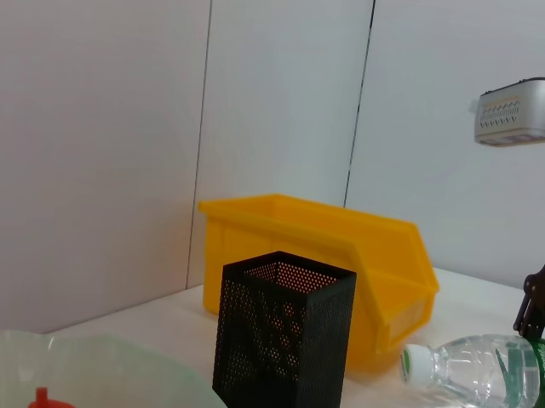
foreground pick, the pen holder at column 284, row 340 vs the yellow trash can at column 341, row 246: the pen holder
measured depth of the surface at column 431, row 283: 52 centimeters
the surface at column 346, row 263 distance from viewpoint: 44 centimeters
